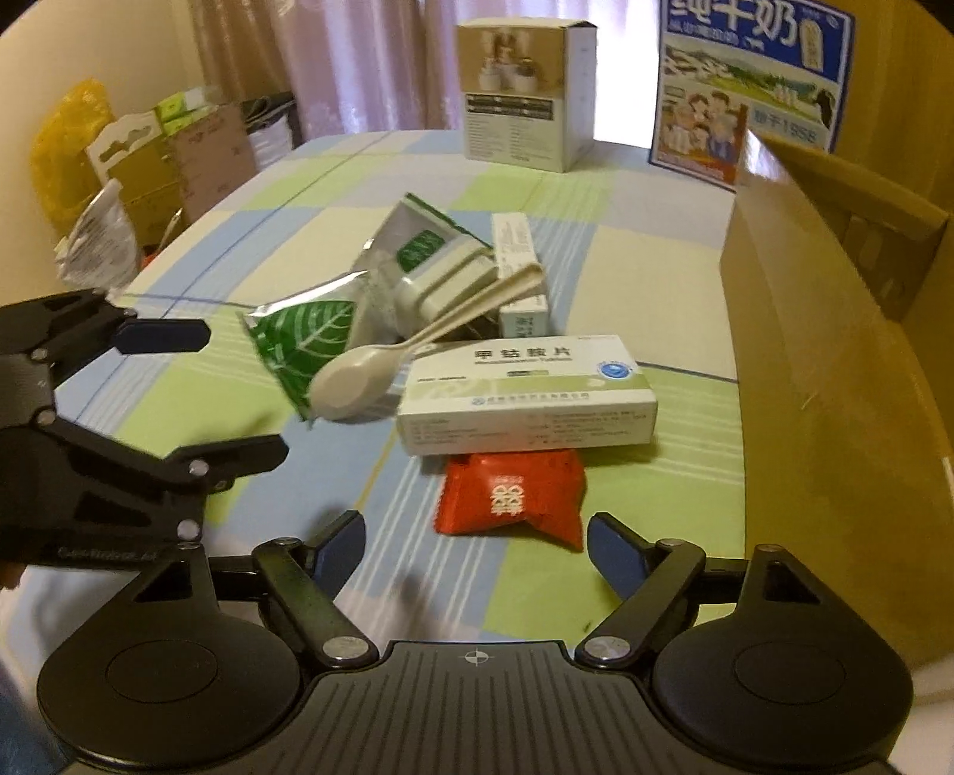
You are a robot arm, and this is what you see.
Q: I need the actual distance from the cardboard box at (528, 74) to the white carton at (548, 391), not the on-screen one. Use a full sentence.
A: The estimated distance from the white carton at (548, 391) to the cardboard box at (528, 74) is 0.389 m.
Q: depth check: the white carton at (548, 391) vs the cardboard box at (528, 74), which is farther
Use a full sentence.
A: From the camera's viewpoint, the farther of the white carton at (548, 391) and the cardboard box at (528, 74) is the cardboard box.
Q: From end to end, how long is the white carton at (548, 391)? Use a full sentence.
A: Based on the photo, the length of the white carton at (548, 391) is estimated at 0.117 m.
